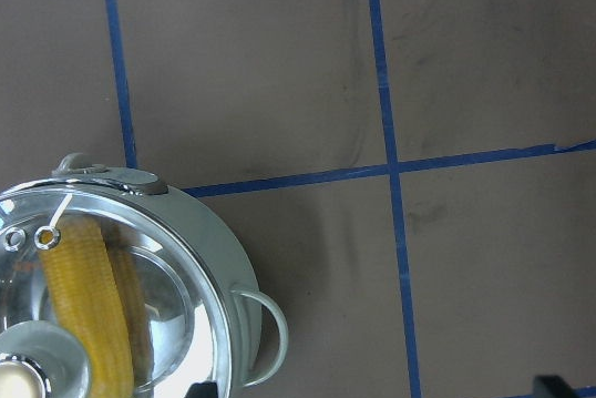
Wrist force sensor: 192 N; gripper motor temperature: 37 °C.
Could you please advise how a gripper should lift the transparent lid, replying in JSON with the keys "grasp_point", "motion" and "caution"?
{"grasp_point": "the knob on top", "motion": "lift slowly straight up, keeping it level", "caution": "grip firmly and avoid knocking it, as it may be glass"}
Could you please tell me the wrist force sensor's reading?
192 N
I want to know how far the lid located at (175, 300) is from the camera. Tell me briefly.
I'd say 44.3 centimetres.
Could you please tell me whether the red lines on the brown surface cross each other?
The lines do cross, but they are blue rather than red.
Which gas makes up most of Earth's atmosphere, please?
Nitrogen
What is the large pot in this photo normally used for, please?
It is normally used for cooking food, such as soups or stews.
